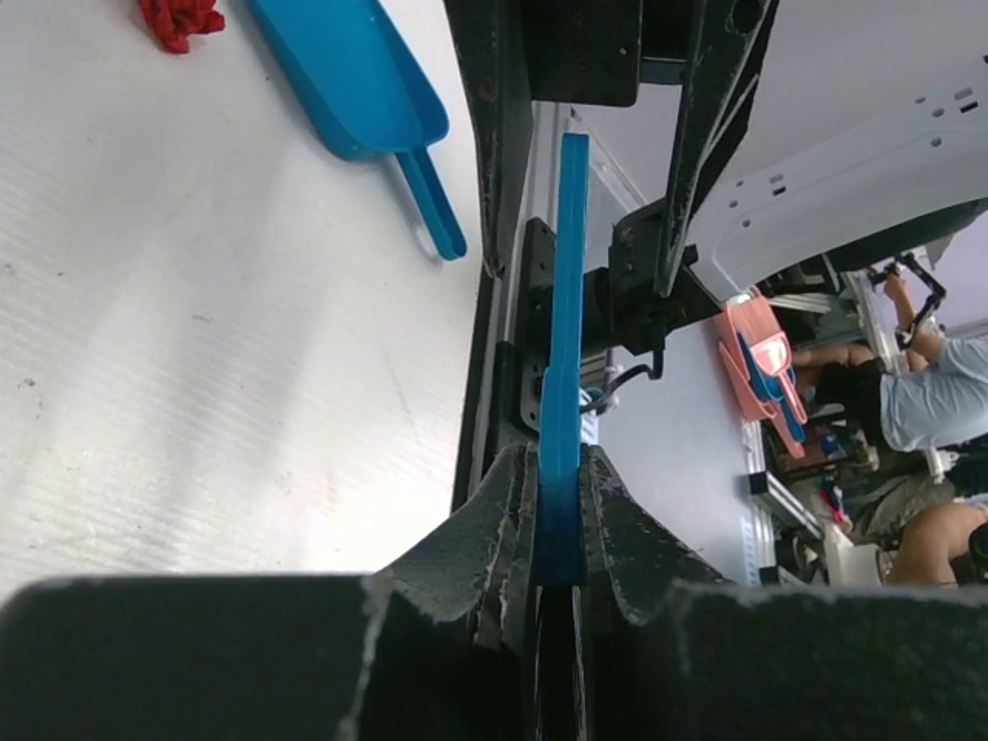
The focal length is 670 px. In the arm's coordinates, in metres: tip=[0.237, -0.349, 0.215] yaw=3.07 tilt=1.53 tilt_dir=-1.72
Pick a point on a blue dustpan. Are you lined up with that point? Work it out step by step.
Blue dustpan: pixel (369, 101)
Where the gripper would land if lowered vertically: (113, 587)
Error right in the picture ~ 0.027 m
Error up in the picture ~ 0.310 m
Picture right, in the arm's axes = (cos(yaw), sin(yaw)) = (cos(3.07), sin(3.07)) = (-0.997, 0.072)
Picture up, in the arm's axes = (-sin(yaw), cos(yaw)) = (-0.072, -0.997)
Move = error right * picture right + error up * picture up = 0.027 * (-0.997, 0.072) + 0.310 * (-0.072, -0.997) = (-0.049, -0.307) m
Goal = tip + move = (0.237, -0.349) + (-0.049, -0.307) = (0.188, -0.656) m
Distance to move = sqrt((-0.049)**2 + (-0.307)**2) = 0.311 m
Lined up (within 0.02 m)? 0.311 >= 0.02, so no
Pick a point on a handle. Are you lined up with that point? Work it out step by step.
Handle: pixel (416, 161)
Where the gripper would land if lowered vertically: (113, 587)
Error right in the picture ~ 0.060 m
Error up in the picture ~ 0.278 m
Picture right, in the arm's axes = (cos(yaw), sin(yaw)) = (cos(3.07), sin(3.07)) = (-0.997, 0.072)
Picture up, in the arm's axes = (-sin(yaw), cos(yaw)) = (-0.072, -0.997)
Move = error right * picture right + error up * picture up = 0.060 * (-0.997, 0.072) + 0.278 * (-0.072, -0.997) = (-0.080, -0.273) m
Goal = tip + move = (0.237, -0.349) + (-0.080, -0.273) = (0.157, -0.622) m
Distance to move = sqrt((-0.080)**2 + (-0.273)**2) = 0.284 m
Lined up (within 0.02 m)? 0.284 >= 0.02, so no
